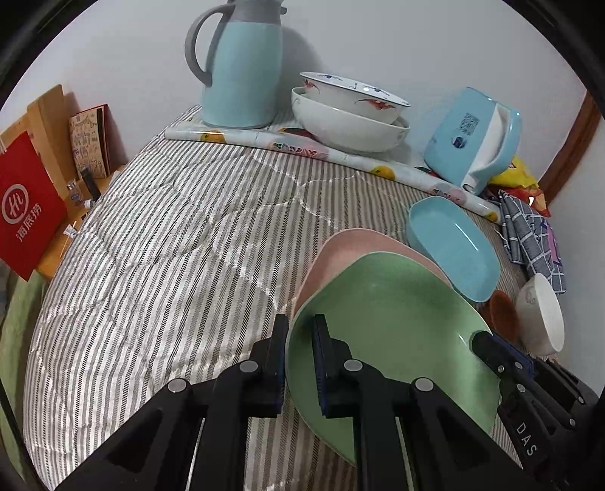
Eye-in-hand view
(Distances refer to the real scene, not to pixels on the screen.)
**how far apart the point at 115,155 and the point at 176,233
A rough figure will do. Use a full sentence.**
As the crow flies, the point at 115,155 to the point at 176,233 is 568 mm.

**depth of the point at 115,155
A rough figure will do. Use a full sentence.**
Seen from the camera, the point at 115,155 lies at a depth of 465 mm.

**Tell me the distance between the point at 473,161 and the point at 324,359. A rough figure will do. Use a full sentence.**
The estimated distance from the point at 324,359 to the point at 473,161 is 415 mm.

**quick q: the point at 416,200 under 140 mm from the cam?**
no

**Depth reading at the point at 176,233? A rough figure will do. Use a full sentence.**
Along the camera's viewing axis, the point at 176,233 is 200 mm out.

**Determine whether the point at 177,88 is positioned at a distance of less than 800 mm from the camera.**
yes

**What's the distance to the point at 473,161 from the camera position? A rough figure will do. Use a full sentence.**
Measured from the camera, the point at 473,161 is 289 mm away.

